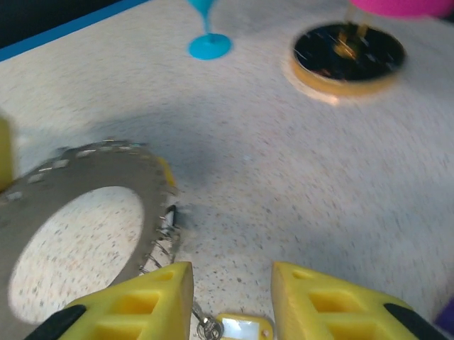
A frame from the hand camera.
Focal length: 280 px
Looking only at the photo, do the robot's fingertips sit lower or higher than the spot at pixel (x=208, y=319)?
In the photo, the robot's fingertips appear higher than the spot at pixel (x=208, y=319).
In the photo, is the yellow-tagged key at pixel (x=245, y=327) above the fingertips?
No.
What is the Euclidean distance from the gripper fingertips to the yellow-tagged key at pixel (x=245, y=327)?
The yellow-tagged key at pixel (x=245, y=327) is 16 cm away.
